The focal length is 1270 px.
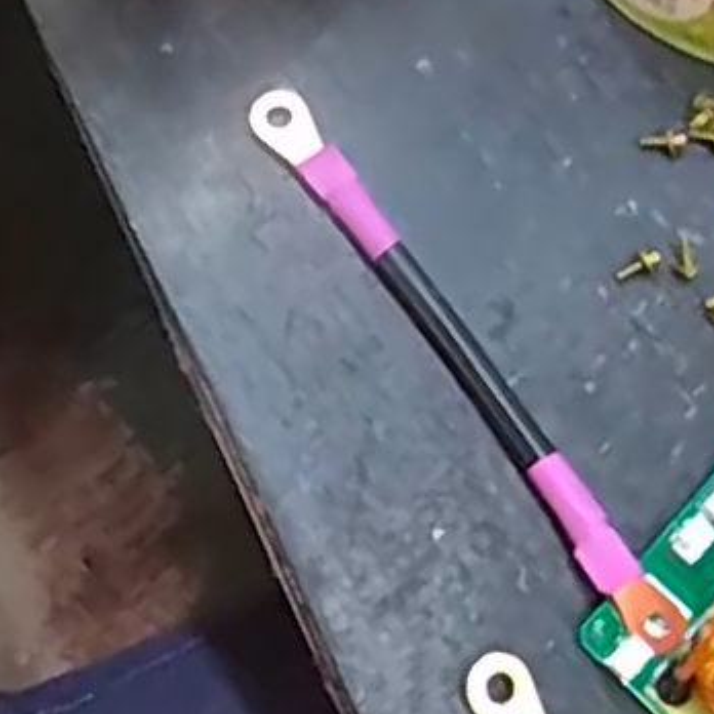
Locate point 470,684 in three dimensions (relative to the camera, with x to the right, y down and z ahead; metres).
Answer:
(0.030, 0.086, 0.343)

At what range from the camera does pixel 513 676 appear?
1.129 ft

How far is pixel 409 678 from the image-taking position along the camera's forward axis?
0.349 metres

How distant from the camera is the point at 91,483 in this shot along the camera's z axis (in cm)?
111.4

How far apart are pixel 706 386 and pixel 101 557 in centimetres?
81.4

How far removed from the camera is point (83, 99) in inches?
15.26

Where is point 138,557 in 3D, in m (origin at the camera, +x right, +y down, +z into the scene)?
(-0.191, 0.173, 1.115)

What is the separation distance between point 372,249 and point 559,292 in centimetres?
5.8

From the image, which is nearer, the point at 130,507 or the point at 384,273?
the point at 384,273

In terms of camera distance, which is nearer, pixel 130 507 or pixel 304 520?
pixel 304 520

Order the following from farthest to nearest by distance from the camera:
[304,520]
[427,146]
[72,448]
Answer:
[72,448]
[427,146]
[304,520]

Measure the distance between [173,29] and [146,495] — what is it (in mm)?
771

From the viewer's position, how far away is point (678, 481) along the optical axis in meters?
0.369

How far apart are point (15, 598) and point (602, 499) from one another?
81.9cm

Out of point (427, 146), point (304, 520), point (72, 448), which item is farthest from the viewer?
point (72, 448)

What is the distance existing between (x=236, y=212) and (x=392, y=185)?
0.048 meters

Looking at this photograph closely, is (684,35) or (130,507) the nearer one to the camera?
(684,35)

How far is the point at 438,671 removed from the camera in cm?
34.9

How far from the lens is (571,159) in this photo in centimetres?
39.5

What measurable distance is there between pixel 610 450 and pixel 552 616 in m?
0.051

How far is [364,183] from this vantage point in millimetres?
382

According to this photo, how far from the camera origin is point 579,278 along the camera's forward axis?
15.10 inches

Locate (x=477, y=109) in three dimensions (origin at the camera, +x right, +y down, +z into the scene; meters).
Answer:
(0.037, -0.078, 0.397)
